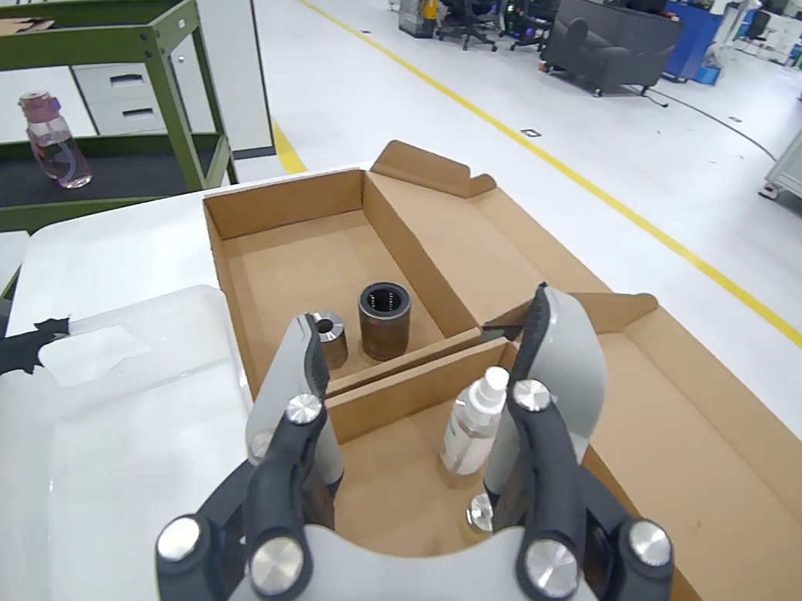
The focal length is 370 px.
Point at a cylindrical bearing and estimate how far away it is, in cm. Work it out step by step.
Position in the image: (384, 302)
Endpoints: (360, 321), (409, 321)
Size in pixels = 409 − 360 = 49 px
Real size ≈ 4.7 cm
Depth = focal length × real size ÷ size in pixels = 370 × 4.7 ÷ 49 = 35.5 cm
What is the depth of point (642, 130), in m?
2.79
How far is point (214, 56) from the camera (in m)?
1.57
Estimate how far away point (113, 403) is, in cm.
34.3
